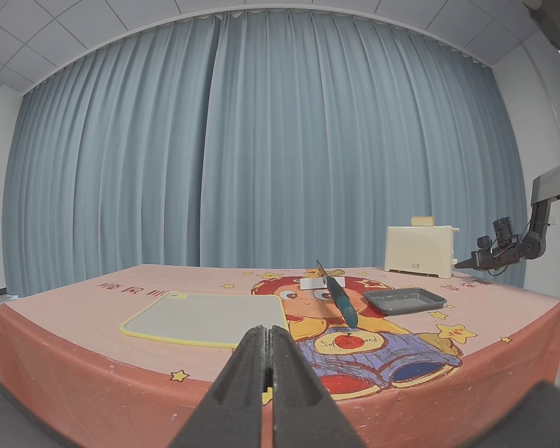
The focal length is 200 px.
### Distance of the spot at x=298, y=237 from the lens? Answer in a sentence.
The z-distance from the camera to the spot at x=298, y=237 is 1.202 m.

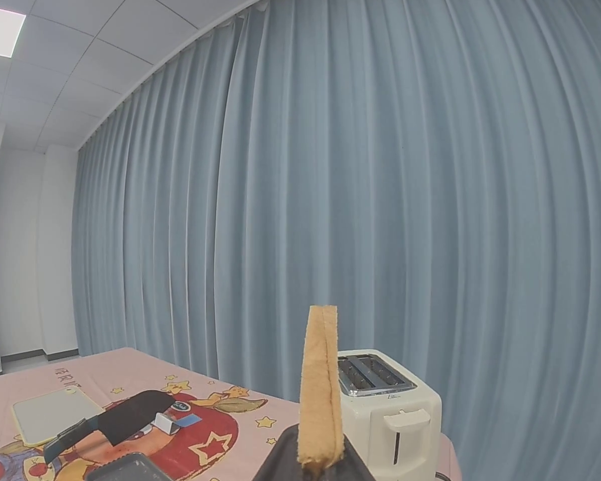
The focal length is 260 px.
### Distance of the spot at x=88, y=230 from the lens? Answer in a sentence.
The z-distance from the camera to the spot at x=88, y=230 is 2.490 m.

